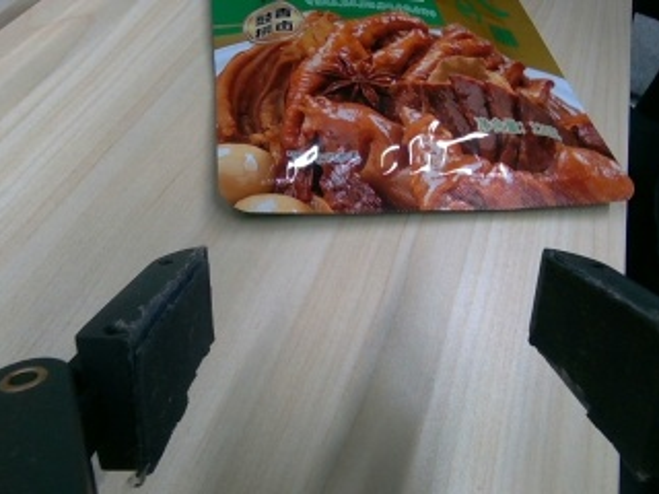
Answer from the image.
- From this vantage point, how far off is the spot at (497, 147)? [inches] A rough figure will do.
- Depth: 7 inches.
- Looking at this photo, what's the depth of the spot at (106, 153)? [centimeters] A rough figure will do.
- Approximately 15 centimeters.
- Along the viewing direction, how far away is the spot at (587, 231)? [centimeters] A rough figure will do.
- I'd estimate 18 centimeters.
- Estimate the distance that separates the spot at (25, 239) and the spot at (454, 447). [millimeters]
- I get 139 millimeters.
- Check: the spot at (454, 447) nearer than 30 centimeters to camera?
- yes
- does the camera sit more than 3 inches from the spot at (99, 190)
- yes
